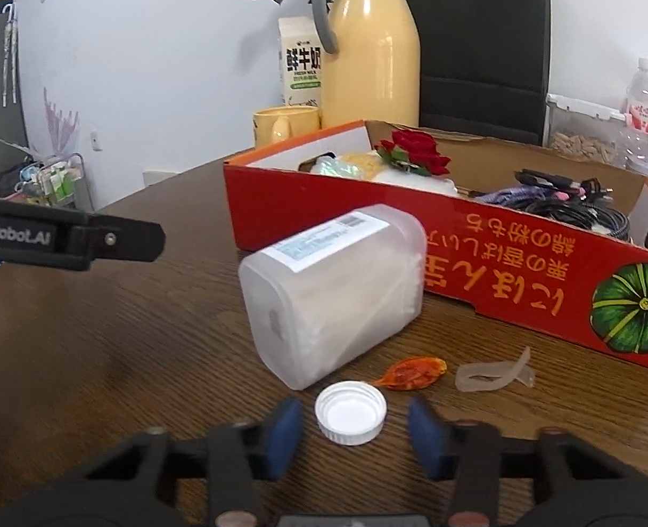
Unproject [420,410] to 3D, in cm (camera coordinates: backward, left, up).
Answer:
(-11.2, -2.9, -4.4)

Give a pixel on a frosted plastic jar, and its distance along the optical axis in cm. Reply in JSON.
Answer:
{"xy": [332, 294], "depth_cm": 16.7}

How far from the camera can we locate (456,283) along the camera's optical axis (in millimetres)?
225

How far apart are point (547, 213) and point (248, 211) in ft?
0.684

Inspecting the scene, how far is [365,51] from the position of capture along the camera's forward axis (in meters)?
0.463

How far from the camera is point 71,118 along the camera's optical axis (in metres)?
1.543

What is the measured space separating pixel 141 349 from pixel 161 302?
0.050 meters

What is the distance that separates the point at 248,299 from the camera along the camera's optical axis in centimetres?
17.5

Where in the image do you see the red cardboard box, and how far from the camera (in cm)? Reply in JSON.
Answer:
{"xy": [540, 278], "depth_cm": 19.3}

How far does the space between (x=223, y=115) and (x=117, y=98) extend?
0.614m

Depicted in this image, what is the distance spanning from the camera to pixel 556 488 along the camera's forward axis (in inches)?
2.19

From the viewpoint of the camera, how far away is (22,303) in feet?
0.915

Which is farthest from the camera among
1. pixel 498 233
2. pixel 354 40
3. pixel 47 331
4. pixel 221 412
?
pixel 354 40

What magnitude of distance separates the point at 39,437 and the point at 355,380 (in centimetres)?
17.5

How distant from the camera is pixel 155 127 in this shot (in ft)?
3.921

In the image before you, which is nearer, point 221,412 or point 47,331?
point 221,412

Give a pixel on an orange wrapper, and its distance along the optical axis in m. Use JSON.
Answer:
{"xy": [416, 372], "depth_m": 0.176}

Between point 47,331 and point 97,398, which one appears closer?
point 97,398

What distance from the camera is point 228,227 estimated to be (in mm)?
365

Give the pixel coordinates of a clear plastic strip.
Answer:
[495,371]

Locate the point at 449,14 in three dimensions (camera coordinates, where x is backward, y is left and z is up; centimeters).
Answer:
(-50.5, -18.2, 39.4)
